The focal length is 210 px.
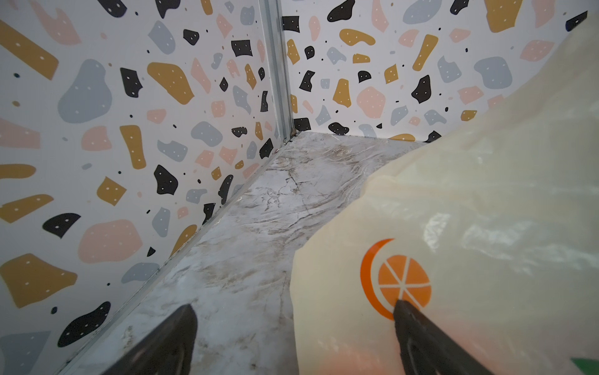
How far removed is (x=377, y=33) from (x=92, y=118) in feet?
1.426

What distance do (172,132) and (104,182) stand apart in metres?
0.101

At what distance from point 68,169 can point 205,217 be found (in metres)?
0.184

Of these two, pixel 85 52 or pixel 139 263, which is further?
pixel 139 263

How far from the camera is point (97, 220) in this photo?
23.6cm

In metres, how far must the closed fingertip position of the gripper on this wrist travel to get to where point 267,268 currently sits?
0.145

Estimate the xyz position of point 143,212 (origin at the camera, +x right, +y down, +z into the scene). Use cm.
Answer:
(-20.2, 1.8, 27.9)

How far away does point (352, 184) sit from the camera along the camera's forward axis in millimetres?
331

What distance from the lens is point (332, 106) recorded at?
1.564 feet

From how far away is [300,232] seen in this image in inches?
10.53

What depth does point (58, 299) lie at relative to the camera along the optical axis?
21.7cm

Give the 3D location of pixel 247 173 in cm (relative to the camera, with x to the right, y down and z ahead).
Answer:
(-10.6, -4.8, 45.5)

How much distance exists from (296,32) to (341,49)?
0.320 feet

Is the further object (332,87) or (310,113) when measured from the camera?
(310,113)

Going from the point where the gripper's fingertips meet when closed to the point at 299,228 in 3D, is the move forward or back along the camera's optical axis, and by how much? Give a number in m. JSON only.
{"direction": "forward", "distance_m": 0.178}

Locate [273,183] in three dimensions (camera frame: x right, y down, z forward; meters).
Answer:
(-0.039, -0.021, 0.354)

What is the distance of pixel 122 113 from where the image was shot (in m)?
0.242

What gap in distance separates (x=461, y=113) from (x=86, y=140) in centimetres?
55.6

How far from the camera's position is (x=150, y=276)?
0.979 feet

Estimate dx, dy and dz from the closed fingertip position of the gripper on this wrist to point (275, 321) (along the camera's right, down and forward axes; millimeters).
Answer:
(-18, 55, 98)

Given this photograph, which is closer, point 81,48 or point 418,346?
point 418,346

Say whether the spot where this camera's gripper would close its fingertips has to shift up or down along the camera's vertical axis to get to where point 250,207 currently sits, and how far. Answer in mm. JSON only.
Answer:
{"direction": "up", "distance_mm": 36}

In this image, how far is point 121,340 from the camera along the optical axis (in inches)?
7.66

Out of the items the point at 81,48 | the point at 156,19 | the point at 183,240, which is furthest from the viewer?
the point at 183,240

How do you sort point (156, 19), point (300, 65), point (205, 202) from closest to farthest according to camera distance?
1. point (156, 19)
2. point (205, 202)
3. point (300, 65)

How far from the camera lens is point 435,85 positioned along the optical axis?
0.379m
